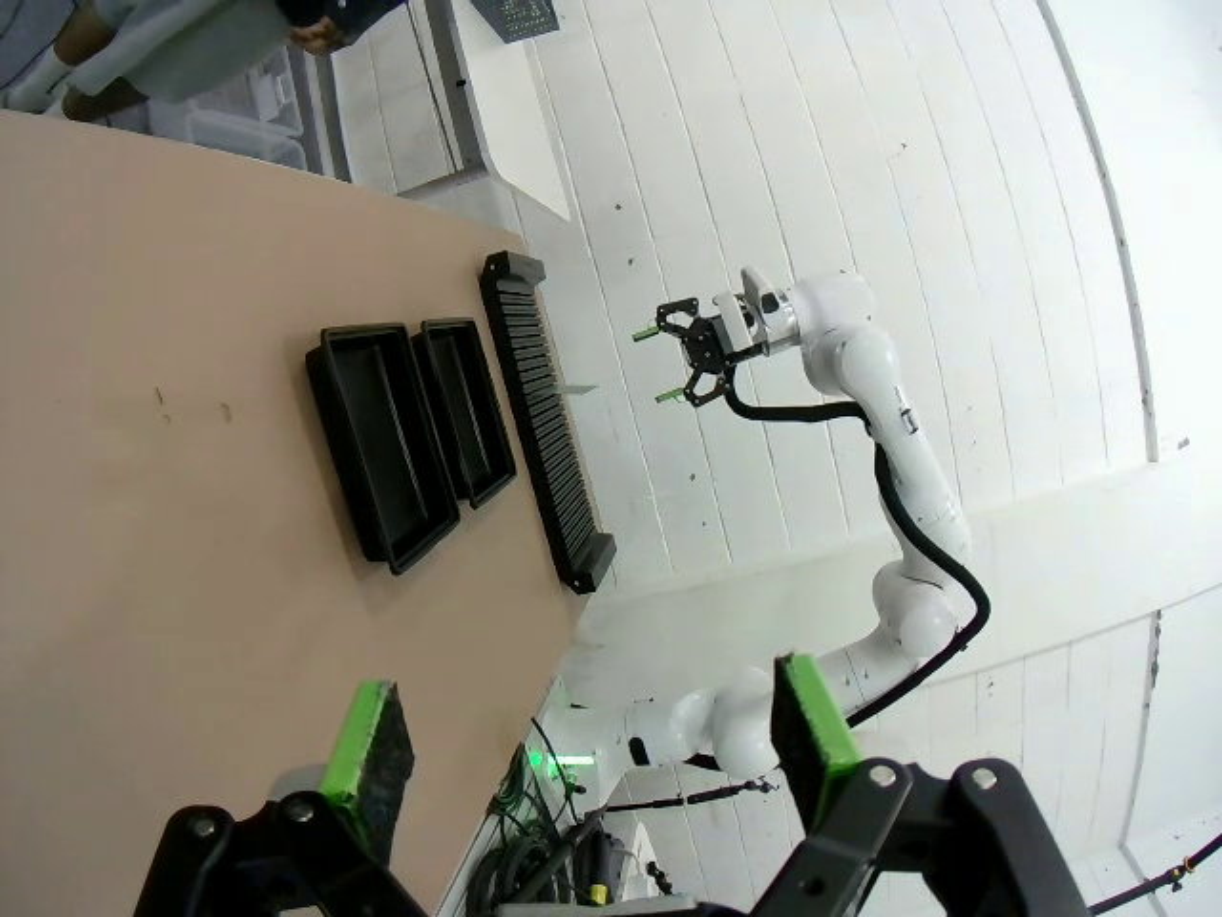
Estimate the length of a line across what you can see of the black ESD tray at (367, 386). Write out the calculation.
True span ≈ 18.9 cm
Edge pixels: (350, 328), (417, 559)
Span in pixels = √((417 − 350)² + (559 − 328)²) = 241 px
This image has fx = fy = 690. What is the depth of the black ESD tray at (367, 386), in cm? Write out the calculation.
Depth = focal length × true span / span in pixels = 690 × 18.9 / 241 = 54.1 cm
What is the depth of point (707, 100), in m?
1.890
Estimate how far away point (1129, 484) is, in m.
1.830
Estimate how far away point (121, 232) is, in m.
0.304
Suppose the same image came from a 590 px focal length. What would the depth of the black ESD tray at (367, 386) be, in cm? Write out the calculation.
Depth = focal length × true span / span in pixels = 590 × 18.9 / 241 = 46.3 cm
